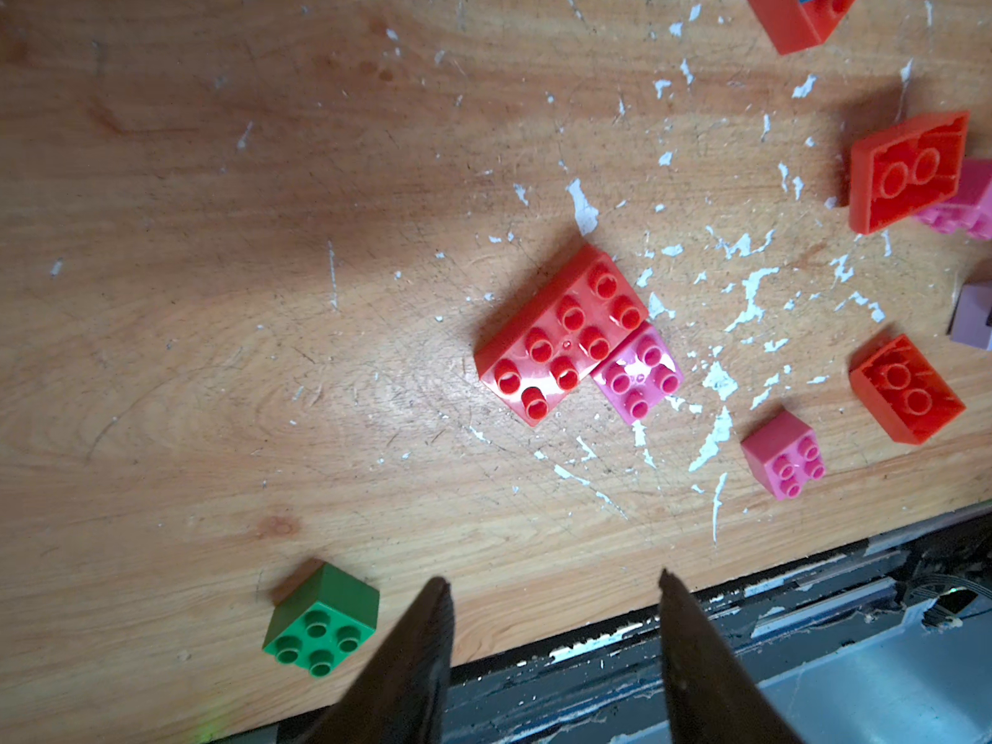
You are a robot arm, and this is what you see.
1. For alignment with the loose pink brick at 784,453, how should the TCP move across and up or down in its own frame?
4.8 in to the right / 2.0 in down.
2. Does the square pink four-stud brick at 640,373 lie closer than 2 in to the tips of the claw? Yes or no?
No.
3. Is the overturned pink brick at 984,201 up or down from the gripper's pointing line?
Up.
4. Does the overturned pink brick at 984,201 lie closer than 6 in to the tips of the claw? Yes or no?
No.
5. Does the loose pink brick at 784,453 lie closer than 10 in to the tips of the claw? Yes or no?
Yes.
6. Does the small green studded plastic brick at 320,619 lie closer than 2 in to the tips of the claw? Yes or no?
No.
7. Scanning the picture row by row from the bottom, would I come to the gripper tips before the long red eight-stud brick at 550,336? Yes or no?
Yes.
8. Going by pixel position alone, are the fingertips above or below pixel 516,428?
Below.
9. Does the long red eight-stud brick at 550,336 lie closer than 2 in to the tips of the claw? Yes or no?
No.
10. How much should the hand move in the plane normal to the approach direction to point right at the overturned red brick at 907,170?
5.7 in to the right / 3.0 in up.
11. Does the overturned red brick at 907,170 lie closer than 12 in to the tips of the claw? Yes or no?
Yes.
